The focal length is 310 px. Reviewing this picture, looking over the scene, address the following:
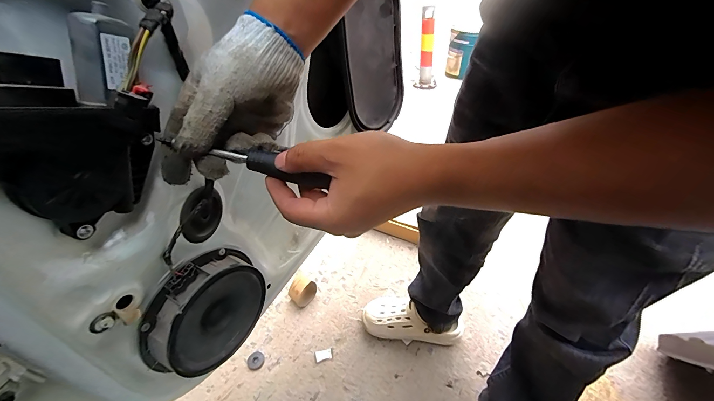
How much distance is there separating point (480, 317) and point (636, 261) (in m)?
0.561

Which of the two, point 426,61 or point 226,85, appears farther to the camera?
point 426,61

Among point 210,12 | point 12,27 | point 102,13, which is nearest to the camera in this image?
point 12,27

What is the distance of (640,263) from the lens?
0.371m

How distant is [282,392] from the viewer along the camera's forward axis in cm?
75.0

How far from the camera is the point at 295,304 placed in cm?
88.9

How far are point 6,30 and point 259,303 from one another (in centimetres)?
36.7

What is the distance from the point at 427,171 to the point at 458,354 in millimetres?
750

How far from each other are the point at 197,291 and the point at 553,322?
18.96 inches

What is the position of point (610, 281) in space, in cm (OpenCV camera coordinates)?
(32.4, 10.3, 39.1)

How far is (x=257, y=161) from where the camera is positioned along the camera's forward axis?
25.4 centimetres

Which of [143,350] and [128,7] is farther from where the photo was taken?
[143,350]

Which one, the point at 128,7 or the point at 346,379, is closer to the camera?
the point at 128,7

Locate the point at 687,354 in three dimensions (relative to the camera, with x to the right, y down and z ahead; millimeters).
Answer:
(601, 280, 557)

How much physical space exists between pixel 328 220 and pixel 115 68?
0.198 metres

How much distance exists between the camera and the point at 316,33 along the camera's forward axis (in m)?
0.291

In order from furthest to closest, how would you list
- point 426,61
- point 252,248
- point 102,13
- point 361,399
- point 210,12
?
point 426,61 > point 361,399 > point 252,248 > point 210,12 > point 102,13

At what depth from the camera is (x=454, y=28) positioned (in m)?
1.992

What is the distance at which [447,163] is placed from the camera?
0.674ft

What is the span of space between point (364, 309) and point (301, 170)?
0.717 metres

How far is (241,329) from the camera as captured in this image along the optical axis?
428 millimetres

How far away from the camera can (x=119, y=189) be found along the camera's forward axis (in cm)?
26.0

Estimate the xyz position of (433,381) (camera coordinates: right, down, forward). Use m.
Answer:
(0.189, 0.444, 0.753)
